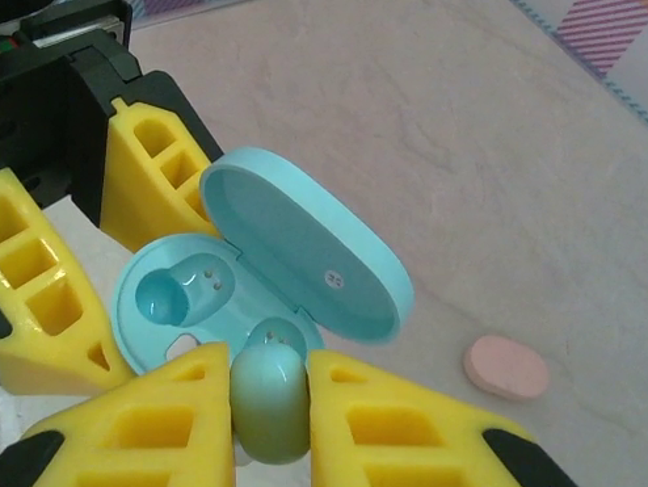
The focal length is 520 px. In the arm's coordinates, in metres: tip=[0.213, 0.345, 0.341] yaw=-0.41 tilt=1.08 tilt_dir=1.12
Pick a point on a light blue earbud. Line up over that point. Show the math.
Light blue earbud: at (269, 403)
Spot straight below the gripper: (271, 377)
Gap right in the picture ≈ -0.002 m
Gap up in the picture ≈ -0.006 m
Picture right, in the arm's axes = (cos(yaw), sin(yaw)) = (cos(-0.41), sin(-0.41)) = (0.917, -0.399)
Picture up, in the arm's axes = (-sin(yaw), cos(yaw)) = (0.399, 0.917)
Move = gap right × picture right + gap up × picture up = -0.002 × (0.917, -0.399) + (-0.006) × (0.399, 0.917) = (-0.004, -0.005) m
Goal = tip + move = (0.213, 0.345) + (-0.004, -0.005) = (0.209, 0.340) m
Length of the move = √((-0.004)² + (-0.005)²) = 0.006 m
Lined up before moving (within 0.02 m)? 0.006 < 0.02, so yes
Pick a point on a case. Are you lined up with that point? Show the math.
Case: at (179, 306)
Spot straight below the gripper: (271, 377)
Gap right in the picture ≈ -0.022 m
Gap up in the picture ≈ 0.025 m
Picture right, in the arm's axes = (cos(yaw), sin(yaw)) = (cos(-0.41), sin(-0.41)) = (0.917, -0.399)
Picture up, in the arm's axes = (-sin(yaw), cos(yaw)) = (0.399, 0.917)
Move = gap right × picture right + gap up × picture up = -0.022 × (0.917, -0.399) + 0.025 × (0.399, 0.917) = (-0.010, 0.032) m
Goal = tip + move = (0.213, 0.345) + (-0.010, 0.032) = (0.203, 0.377) m
Length of the move = √((-0.010)² + 0.032²) = 0.034 m
Lined up (within 0.02 m)? 0.034 ≥ 0.02, so no
